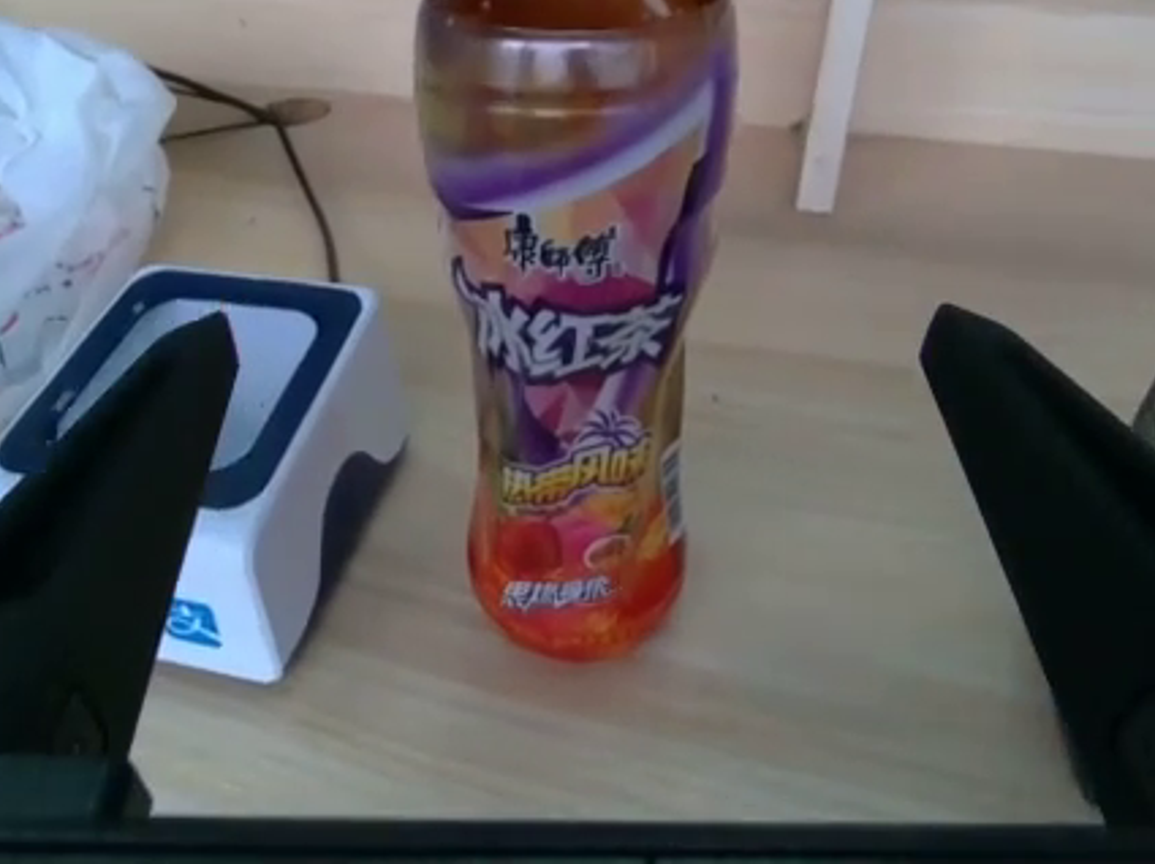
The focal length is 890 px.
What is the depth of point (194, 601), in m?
0.237
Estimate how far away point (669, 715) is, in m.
0.243
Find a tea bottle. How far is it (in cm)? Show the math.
Location: (574, 292)
Edge pixels: (449, 274), (705, 274)
Apparent span = 705 − 449 = 256 px
Actual span ≈ 5.2 cm
Depth = focal length × actual span ÷ apparent span = 890 × 5.2 ÷ 256 = 18.1 cm
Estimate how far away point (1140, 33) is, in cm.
43.5
